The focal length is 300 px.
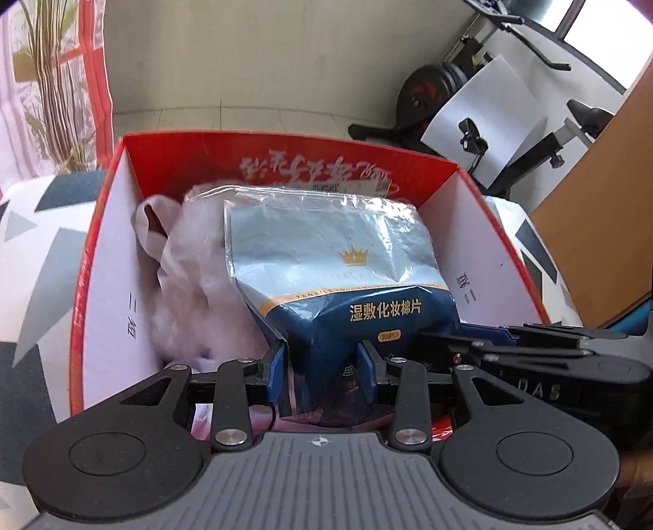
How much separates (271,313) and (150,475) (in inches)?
4.28

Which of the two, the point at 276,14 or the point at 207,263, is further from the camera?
the point at 276,14

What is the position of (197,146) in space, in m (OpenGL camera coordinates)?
(-0.091, 0.095, -0.197)

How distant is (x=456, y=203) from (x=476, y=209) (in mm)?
24

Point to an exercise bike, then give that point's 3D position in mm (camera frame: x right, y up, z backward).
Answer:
[433,94], at (519, 846, -1171)

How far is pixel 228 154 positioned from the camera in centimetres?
21.1

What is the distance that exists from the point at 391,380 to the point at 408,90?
1.63 m

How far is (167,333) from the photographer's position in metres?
0.19

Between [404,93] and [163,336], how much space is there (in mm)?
1618

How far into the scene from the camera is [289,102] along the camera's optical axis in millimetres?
1421

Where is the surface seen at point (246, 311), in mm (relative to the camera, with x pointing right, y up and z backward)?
(-49, -23, -195)

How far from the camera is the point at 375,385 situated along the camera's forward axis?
0.10 m

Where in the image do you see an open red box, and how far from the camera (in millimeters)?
(82, 285), 113 millimeters

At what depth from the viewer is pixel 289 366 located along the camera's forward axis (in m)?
0.15

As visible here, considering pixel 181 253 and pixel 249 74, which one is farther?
pixel 249 74

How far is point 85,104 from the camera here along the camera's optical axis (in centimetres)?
38.4

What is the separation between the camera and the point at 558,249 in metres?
0.53

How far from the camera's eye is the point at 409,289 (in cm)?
17.4

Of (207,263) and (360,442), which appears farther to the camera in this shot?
(207,263)

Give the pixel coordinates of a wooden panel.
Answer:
[604, 204]
